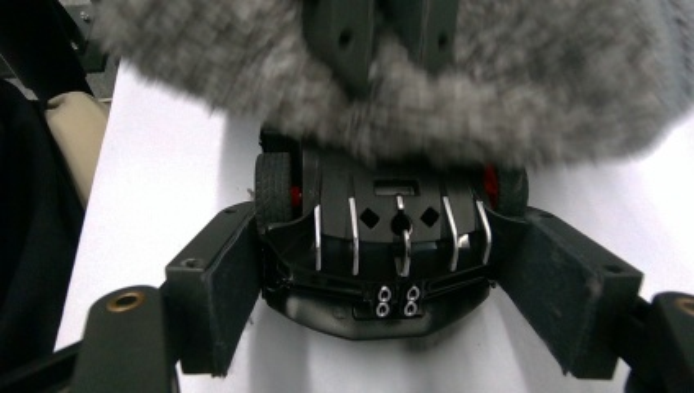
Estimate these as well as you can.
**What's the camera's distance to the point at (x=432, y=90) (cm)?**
7.6

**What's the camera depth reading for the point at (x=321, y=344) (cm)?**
10.1

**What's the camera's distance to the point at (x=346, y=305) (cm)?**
7.7

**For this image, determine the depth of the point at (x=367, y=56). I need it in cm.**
7.1

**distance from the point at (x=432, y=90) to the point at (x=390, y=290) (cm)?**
4.3

